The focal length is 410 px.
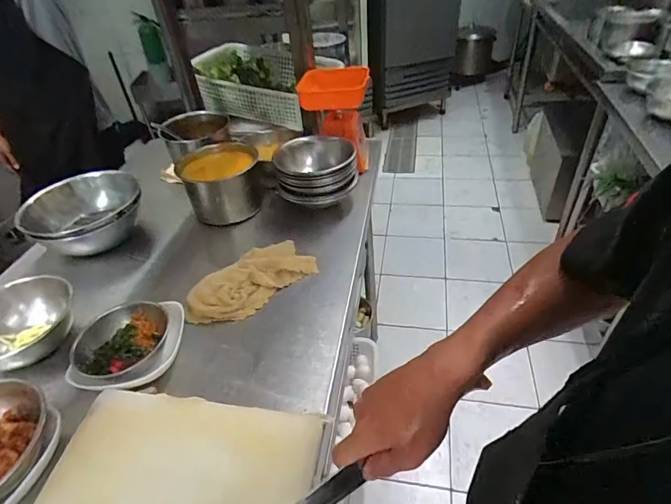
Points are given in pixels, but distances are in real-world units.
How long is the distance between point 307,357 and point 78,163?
1315 mm

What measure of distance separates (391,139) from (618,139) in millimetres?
1623

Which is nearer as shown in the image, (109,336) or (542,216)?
(109,336)

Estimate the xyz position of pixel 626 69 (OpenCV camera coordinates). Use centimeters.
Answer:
(100.0, -62.7, 140.2)

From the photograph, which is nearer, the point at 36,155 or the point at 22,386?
the point at 22,386

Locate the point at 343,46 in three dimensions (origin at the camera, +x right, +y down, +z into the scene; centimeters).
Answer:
(3.0, -72.7, 144.6)

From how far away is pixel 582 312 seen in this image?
1.255 ft

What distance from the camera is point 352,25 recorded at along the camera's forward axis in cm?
173.3

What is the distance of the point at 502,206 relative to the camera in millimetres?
2242

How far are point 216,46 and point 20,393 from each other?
104.3 cm

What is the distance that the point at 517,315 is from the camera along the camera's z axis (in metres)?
0.37

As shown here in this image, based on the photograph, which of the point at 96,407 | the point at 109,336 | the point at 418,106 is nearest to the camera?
the point at 96,407

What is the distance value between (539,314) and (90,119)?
148.0 cm

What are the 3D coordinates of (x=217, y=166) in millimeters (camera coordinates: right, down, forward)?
(-266, -192, 919)

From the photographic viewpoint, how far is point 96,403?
525 millimetres

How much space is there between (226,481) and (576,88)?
2.66 m

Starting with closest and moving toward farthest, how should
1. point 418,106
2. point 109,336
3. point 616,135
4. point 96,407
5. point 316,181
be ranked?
1. point 96,407
2. point 109,336
3. point 316,181
4. point 616,135
5. point 418,106

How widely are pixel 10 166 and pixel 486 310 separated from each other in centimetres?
165.7

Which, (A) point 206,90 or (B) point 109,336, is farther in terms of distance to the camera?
(A) point 206,90

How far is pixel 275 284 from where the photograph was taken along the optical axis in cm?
72.4

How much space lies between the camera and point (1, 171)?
1408mm

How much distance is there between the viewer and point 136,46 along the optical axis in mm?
2453

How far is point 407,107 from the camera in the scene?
108.18 inches
